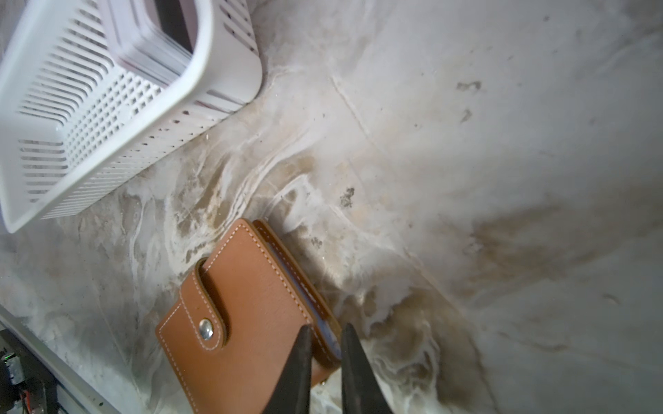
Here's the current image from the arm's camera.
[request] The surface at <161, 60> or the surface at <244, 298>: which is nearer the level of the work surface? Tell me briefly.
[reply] Of the surface at <161, 60> and the surface at <244, 298>, the surface at <244, 298> is lower.
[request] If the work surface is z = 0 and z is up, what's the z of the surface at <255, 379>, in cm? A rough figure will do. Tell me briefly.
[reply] Relative to the work surface, the height of the surface at <255, 379> is 2 cm.
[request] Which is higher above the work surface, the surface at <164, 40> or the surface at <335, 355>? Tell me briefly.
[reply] Of the surface at <164, 40> and the surface at <335, 355>, the surface at <164, 40> is higher.
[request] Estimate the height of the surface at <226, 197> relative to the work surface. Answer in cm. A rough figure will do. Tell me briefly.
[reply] The surface at <226, 197> is 0 cm above the work surface.
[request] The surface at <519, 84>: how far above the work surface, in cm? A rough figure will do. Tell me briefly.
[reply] Measured up from the work surface, the surface at <519, 84> is at 0 cm.
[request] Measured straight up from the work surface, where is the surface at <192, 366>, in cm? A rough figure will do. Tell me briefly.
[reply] Relative to the work surface, the height of the surface at <192, 366> is 2 cm.
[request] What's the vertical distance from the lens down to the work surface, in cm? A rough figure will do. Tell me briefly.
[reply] The camera is 10 cm above the work surface.
